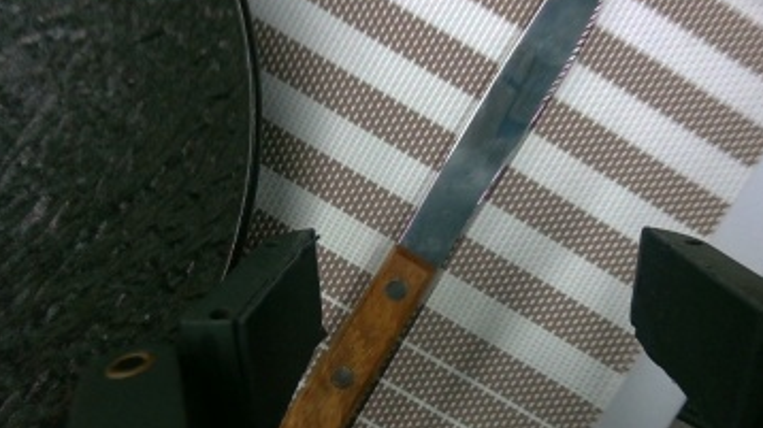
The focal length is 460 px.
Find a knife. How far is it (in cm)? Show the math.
Pixel: (346, 371)
Edge pixels: (415, 214), (457, 239)
Span in pixels = √((457 - 415)² + (239 - 214)²) = 49 px
Physical span ≈ 1.3 cm
Distance from the camera = focal length · physical span / span in pixels = 460 · 1.3 / 49 = 12.2 cm
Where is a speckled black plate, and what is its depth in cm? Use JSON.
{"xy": [126, 101], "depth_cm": 12.0}
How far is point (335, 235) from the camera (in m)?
0.13
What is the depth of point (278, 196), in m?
0.13
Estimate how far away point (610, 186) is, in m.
0.13
